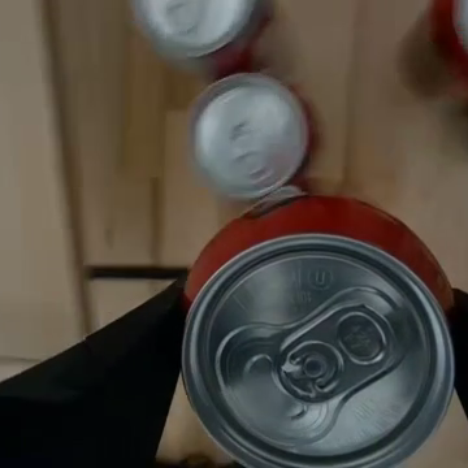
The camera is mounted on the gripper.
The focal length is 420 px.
Operator: Compare the depth of the silver-topped can at (251, 124) and the canned beverage at (317, 349); which is closer to the camera? Format: JSON
Robot: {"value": "canned beverage"}
Operator: Looking at the picture, what's the actual width of the silver-topped can at (251, 124), in inches? Format: JSON
Robot: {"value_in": 2.1}
